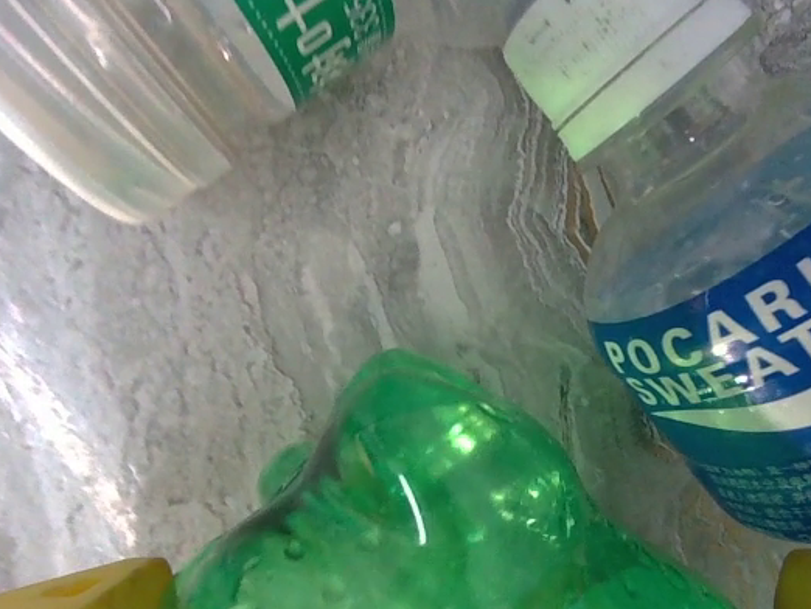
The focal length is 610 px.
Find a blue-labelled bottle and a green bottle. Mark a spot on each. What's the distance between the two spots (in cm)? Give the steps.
Blue-labelled bottle: at (776, 300), depth ≈ 7.3 cm
Green bottle: at (428, 575), depth ≈ 7.9 cm
Difference across the image ≈ 5.6 cm
Depth difference = 7.9 - 7.3 = 0.6 cm
Total distance = sqrt(difference across the image^2 + depth difference^2) = sqrt(5.6^2 + 0.6^2) = 5.6 cm
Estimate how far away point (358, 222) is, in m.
0.118
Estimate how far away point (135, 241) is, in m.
0.111
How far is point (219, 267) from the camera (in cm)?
11.4
